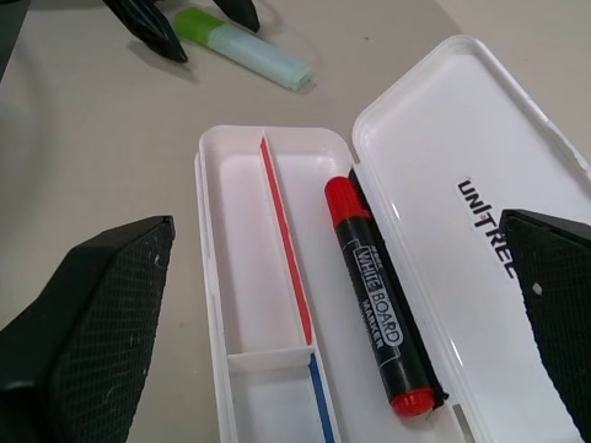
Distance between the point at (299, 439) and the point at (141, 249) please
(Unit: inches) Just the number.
5.5

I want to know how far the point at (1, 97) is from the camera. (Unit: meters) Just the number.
0.284

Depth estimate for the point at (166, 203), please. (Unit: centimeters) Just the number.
25.5

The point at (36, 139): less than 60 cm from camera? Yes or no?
yes

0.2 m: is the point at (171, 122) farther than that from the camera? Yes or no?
yes

